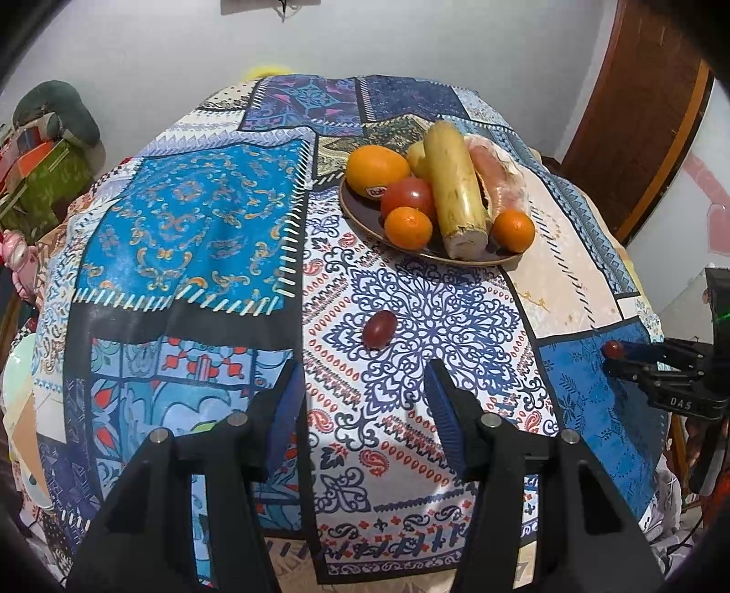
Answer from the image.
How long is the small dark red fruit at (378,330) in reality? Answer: 1.1 inches
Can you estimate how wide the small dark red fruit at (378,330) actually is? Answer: 0.8 inches
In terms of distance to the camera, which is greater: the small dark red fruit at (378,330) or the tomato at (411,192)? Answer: the tomato
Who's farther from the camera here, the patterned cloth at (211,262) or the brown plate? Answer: the brown plate
